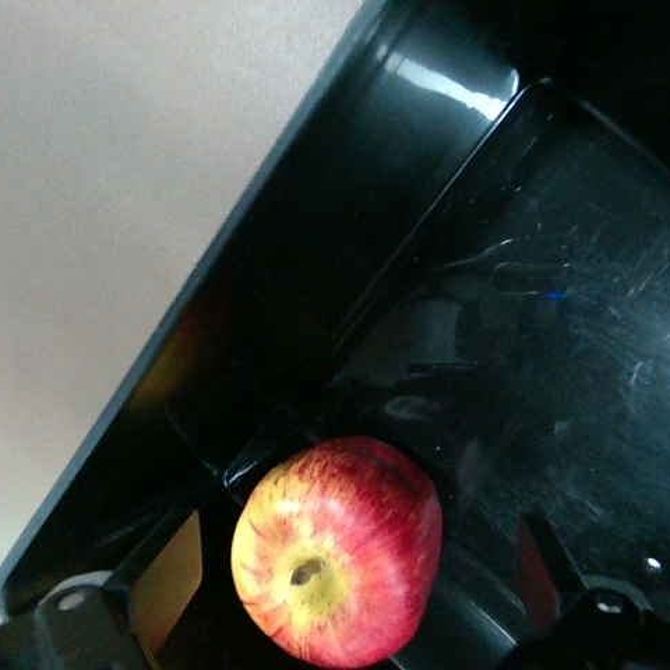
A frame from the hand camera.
Prompt: Please give the horizontal and the vertical move that line up the jaws with the streaked red apple.
Response: Left 0.007m, down 0.002m

Prompt: What's the depth of the streaked red apple in this frame?
Response: Around 0.165m

